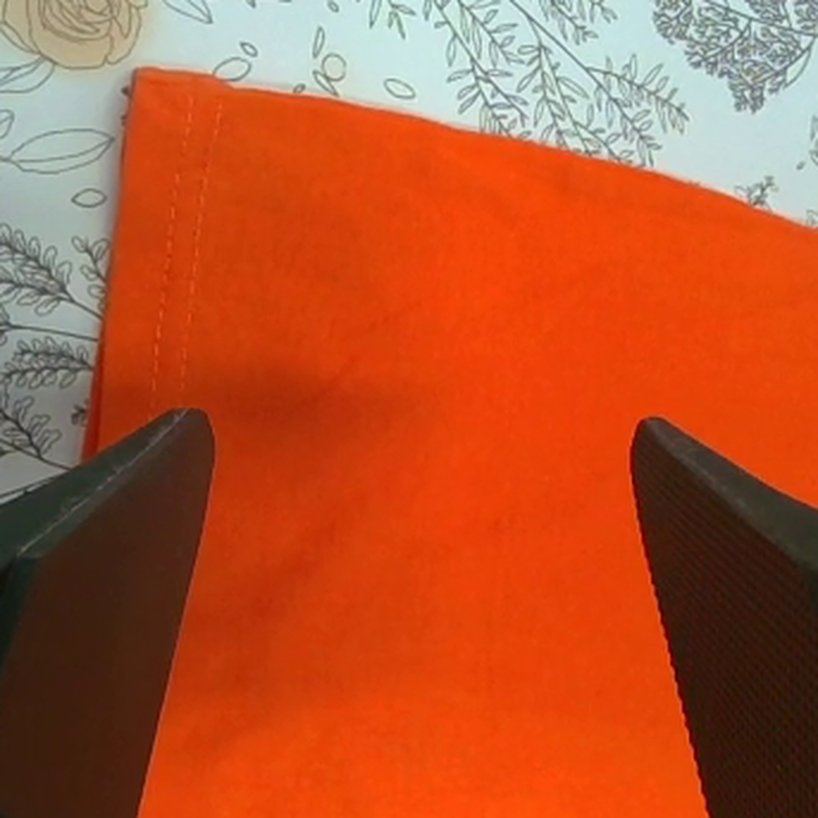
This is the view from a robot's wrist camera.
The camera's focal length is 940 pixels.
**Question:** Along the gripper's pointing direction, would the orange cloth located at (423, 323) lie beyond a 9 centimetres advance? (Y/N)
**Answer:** N

